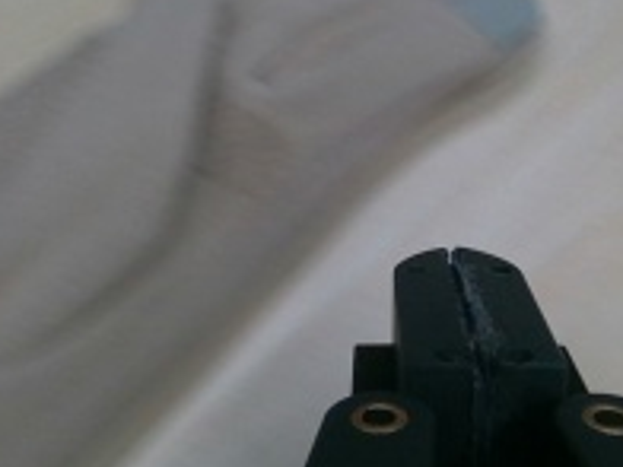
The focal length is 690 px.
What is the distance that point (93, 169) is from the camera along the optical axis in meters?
0.183

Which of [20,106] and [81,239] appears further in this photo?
[20,106]

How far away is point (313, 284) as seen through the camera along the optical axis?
6.29 inches

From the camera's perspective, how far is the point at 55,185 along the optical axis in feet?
0.596

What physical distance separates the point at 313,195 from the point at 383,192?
17 millimetres

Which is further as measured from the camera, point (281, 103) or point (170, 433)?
point (281, 103)

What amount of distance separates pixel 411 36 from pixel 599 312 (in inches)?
3.74

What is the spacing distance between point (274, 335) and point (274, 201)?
1.39 inches

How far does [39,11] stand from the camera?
215mm

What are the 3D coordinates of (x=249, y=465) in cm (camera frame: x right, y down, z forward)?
(-1.2, 4.7, 14.1)

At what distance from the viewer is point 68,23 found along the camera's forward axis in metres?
0.211

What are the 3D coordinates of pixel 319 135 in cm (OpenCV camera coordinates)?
(0.3, -2.5, 18.2)

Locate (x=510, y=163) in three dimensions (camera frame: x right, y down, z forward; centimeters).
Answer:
(5.0, -1.8, 17.1)

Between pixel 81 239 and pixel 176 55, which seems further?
pixel 176 55

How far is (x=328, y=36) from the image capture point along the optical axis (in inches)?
7.83

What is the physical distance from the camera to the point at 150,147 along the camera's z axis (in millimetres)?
185

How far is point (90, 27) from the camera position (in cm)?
20.9

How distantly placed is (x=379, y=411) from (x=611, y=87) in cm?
14.5

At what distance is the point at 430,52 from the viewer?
19.2 cm

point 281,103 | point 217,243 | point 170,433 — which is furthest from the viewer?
point 281,103

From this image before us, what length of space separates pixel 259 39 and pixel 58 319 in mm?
94

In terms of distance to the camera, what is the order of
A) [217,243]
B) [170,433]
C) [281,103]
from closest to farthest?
[170,433]
[217,243]
[281,103]

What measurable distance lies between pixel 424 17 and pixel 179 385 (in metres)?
0.123
